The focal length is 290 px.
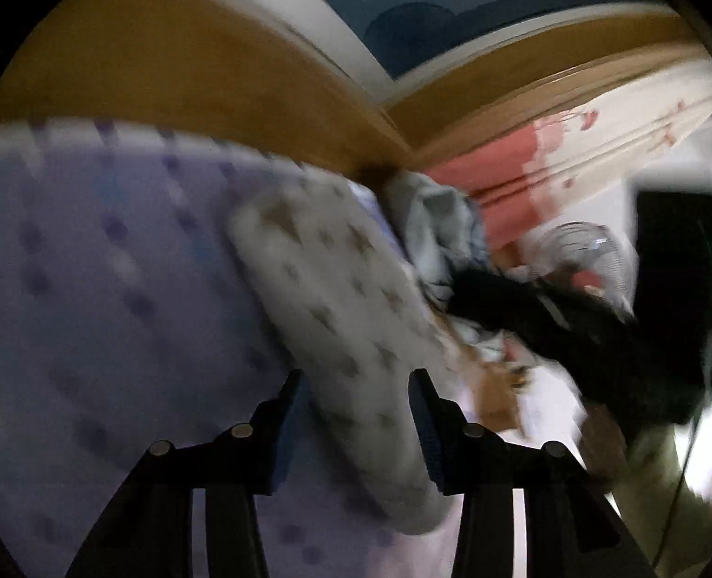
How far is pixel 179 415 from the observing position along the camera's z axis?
0.255ft

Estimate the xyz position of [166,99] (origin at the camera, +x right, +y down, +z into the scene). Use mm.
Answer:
(-118, -121, 119)

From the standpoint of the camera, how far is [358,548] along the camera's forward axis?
0.333ft

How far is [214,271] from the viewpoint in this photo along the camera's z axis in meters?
0.121

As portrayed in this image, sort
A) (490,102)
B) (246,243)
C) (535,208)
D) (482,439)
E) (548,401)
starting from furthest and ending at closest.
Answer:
(548,401) > (535,208) > (490,102) > (246,243) > (482,439)

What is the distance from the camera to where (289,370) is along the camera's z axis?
13.3 centimetres

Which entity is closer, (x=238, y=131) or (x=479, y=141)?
(x=238, y=131)

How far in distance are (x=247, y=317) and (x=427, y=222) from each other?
321 millimetres

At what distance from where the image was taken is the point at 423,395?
102 mm

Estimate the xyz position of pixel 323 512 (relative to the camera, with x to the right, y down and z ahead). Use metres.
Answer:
(-0.016, 0.102, 0.101)

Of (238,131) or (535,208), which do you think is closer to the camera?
(238,131)

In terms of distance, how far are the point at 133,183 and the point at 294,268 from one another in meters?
0.101

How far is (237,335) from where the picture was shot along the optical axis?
11.7 centimetres

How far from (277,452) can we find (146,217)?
0.364 ft

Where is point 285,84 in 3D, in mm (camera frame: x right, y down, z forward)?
(-54, -158, 174)

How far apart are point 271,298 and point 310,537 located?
11.8 centimetres

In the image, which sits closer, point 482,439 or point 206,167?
point 482,439

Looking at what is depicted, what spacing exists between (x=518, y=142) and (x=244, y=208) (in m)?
0.567

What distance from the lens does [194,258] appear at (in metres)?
0.115

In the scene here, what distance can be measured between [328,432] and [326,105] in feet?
0.861

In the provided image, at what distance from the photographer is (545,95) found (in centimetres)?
33.6

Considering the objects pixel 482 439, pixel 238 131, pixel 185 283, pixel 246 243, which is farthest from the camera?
pixel 238 131

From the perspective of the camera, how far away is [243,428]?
0.075 meters
